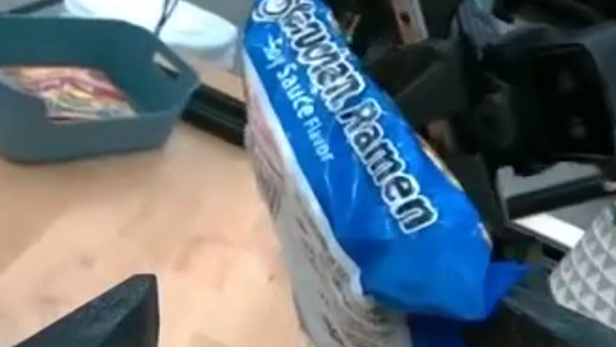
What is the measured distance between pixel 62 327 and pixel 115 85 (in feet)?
1.999

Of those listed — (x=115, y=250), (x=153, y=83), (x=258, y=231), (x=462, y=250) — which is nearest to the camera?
(x=462, y=250)

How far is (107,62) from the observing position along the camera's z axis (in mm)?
646

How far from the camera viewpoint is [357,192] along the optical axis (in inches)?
3.92

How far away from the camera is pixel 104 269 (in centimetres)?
44.5

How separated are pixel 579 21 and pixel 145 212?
0.366 metres

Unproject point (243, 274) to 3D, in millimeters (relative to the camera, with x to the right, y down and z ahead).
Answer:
(-55, 85, 501)

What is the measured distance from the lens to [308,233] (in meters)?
0.105

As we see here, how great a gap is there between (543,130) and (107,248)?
0.334 m

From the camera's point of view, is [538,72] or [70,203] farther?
[70,203]

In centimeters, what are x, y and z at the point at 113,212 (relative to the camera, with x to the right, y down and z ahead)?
(-16.5, 3.4, 50.3)

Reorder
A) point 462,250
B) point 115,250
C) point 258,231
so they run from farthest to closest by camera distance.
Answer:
1. point 258,231
2. point 115,250
3. point 462,250

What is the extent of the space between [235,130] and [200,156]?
6.4cm

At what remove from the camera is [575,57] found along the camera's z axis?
228 millimetres

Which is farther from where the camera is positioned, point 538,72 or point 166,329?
point 166,329

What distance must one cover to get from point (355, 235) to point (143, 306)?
35mm

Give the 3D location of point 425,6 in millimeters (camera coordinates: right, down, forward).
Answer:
(48, -69, 262)

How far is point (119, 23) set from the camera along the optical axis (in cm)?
63.9

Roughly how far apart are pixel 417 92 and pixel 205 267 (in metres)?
0.300

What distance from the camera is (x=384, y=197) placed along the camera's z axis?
9.8 cm

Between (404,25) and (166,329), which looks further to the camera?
(166,329)

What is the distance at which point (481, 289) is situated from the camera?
9.3 cm

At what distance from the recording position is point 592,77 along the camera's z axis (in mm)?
225
